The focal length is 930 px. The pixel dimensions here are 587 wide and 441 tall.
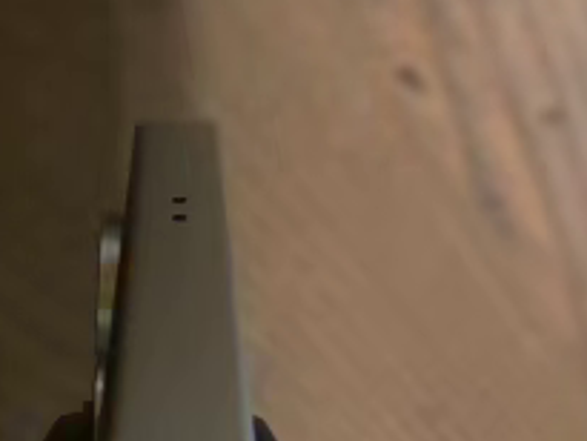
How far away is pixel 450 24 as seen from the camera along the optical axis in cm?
19.0

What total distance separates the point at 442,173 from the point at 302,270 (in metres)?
0.045

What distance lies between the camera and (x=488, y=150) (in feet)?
0.693

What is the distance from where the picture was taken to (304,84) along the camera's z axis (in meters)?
0.159

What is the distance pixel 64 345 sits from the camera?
13.2 centimetres

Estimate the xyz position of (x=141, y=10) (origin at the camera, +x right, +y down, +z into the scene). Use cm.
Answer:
(-2.2, -3.0, 12.9)

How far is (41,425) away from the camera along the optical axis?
13.2 cm

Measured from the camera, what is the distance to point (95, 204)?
0.428ft

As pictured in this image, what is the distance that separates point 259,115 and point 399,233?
51mm

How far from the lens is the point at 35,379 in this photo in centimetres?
12.9

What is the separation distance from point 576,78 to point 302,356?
0.110m

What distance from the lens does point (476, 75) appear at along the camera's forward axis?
0.657ft

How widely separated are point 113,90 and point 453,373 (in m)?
0.123

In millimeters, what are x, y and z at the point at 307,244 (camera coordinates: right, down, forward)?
(2, 4, 169)

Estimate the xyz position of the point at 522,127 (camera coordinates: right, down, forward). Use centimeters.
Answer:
(5.2, -2.2, 22.0)

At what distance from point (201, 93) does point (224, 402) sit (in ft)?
0.236

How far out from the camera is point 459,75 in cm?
19.5
